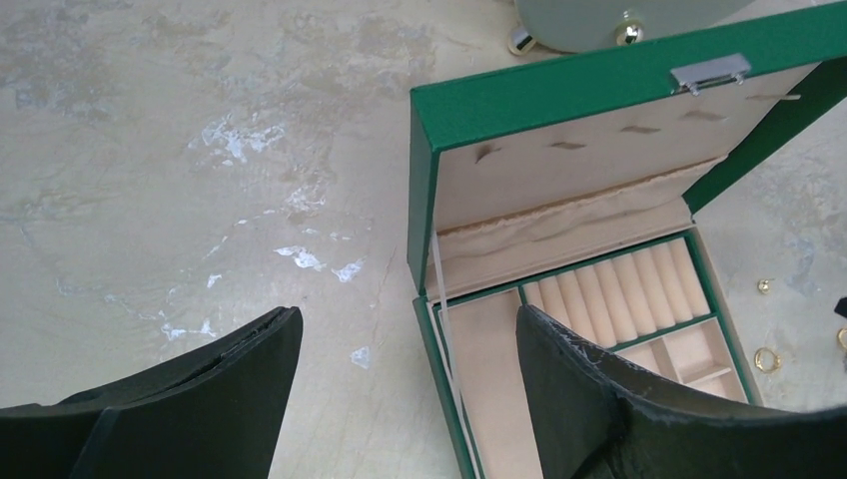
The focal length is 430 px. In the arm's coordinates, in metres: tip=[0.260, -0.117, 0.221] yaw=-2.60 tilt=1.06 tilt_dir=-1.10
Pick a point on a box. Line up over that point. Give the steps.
Box: pixel (577, 149)
Where the gripper would land: (389, 330)
Error right in the picture ≈ 0.088 m
Error up in the picture ≈ 0.086 m
Picture right, in the arm's axes = (cos(yaw), sin(yaw)) = (cos(-2.60), sin(-2.60)) = (-0.857, -0.516)
Picture up, in the arm's axes = (-sin(yaw), cos(yaw)) = (0.516, -0.857)
Move = error right × picture right + error up × picture up = 0.088 × (-0.857, -0.516) + 0.086 × (0.516, -0.857) = (-0.031, -0.119) m
Goal = tip + move = (0.260, -0.117) + (-0.031, -0.119) = (0.229, -0.236) m
Distance to move = √((-0.031)² + (-0.119)²) = 0.123 m
Lined up before the move (within 0.02 m)? 0.123 ≥ 0.02, so no
